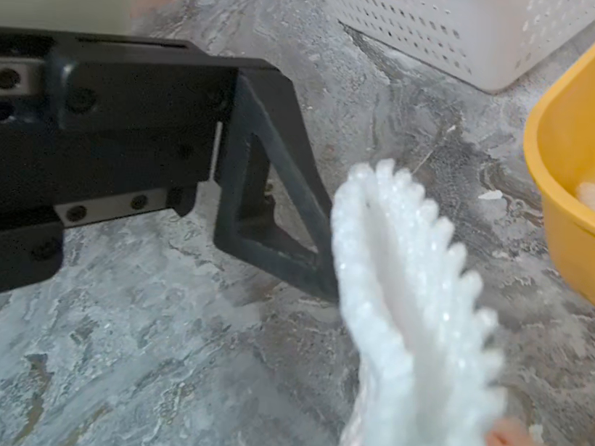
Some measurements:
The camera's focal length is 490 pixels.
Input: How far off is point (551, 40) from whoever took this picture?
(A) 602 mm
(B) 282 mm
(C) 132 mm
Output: B
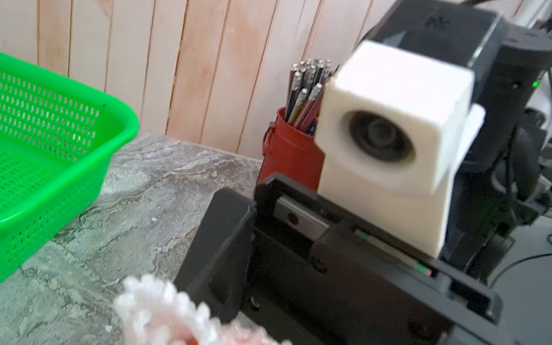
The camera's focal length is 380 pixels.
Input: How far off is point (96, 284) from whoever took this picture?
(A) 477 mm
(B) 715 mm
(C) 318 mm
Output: C
